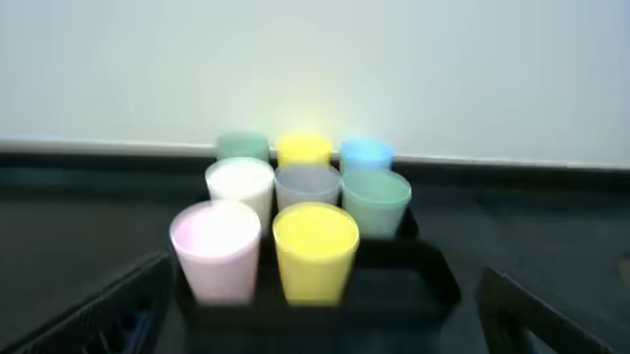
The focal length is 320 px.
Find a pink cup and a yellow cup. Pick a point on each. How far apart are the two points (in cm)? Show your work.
Pink cup: at (215, 227), depth ~ 29.5 cm
Yellow cup: at (316, 229), depth ~ 31.2 cm
Gap in the image plane ~ 9.4 cm
Depth gap = 31.2 - 29.5 = 1.7 cm
Straight-line distance = sqrt(gap in the image plane**2 + depth gap**2) = sqrt(9.4**2 + 1.7**2) = 9.6 cm
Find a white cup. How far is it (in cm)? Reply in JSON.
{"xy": [239, 176], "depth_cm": 38.5}
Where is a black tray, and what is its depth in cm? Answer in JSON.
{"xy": [401, 294], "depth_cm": 33.2}
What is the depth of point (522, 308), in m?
0.076
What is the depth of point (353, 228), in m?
0.285
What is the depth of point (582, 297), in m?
0.340
